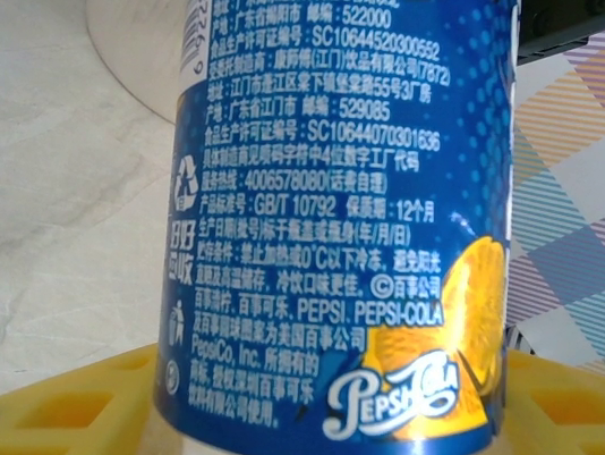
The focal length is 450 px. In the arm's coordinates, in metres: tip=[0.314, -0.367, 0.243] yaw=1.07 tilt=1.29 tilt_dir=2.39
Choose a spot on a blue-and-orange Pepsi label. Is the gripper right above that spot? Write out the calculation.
Blue-and-orange Pepsi label: at (333, 207)
Spot straight below the gripper: (319, 365)
Offset right in the picture: about -0.030 m, ignoring height (the point only appears right of the landing spot because of the viewpoint)
Offset up in the picture: about 0.001 m
Picture right, in the arm's axes = (cos(yaw), sin(yaw)) = (cos(1.07), sin(1.07)) = (0.480, 0.877)
Picture up, in the arm's axes = (-sin(yaw), cos(yaw)) = (-0.877, 0.480)
Move = offset right * picture right + offset up * picture up = -0.030 * (0.480, 0.877) + 0.001 * (-0.877, 0.480) = (-0.015, -0.026) m
New position = tip + move = (0.314, -0.367) + (-0.015, -0.026) = (0.299, -0.393) m
Length of the move = sqrt((-0.015)^2 + (-0.026)^2) = 0.030 m
Lined up (within 0.02 m)? 0.030 >= 0.02, so no
